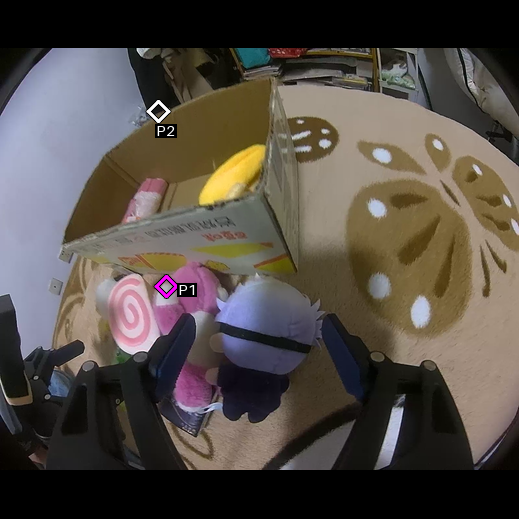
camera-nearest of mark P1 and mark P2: mark P1
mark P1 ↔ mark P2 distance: 1.13 metres
